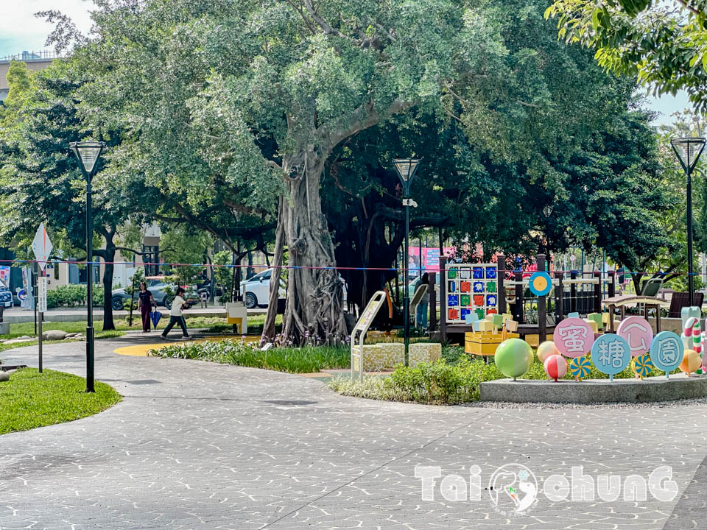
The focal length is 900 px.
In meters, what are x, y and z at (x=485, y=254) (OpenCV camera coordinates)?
(4.41, -0.36, 30.05)

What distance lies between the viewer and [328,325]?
2259 cm

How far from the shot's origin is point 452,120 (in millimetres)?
26109

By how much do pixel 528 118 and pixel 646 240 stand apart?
834 centimetres

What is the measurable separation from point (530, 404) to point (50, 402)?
718cm

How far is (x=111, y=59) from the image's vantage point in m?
24.2

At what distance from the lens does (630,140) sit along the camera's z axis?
31.1 meters

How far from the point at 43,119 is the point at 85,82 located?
78.3 inches

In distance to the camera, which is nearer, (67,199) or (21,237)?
(67,199)

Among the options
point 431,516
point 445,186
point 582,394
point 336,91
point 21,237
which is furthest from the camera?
point 21,237

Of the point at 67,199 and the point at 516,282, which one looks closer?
the point at 516,282

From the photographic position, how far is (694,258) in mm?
39062

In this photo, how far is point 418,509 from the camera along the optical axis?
724 cm

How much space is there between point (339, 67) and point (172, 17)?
5.66m

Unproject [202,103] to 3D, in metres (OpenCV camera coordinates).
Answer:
(-3.28, -3.52, 19.58)

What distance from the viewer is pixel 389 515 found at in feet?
23.2

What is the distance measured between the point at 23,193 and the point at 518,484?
81.0ft

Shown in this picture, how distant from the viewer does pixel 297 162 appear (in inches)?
890

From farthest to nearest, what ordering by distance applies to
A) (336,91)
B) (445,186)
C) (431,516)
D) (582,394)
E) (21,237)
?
(21,237), (445,186), (336,91), (582,394), (431,516)

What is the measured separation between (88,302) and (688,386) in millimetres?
9677

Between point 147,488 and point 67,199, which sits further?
point 67,199

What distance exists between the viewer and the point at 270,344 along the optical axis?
884 inches

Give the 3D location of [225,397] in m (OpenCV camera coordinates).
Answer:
(-2.07, 2.15, 14.56)
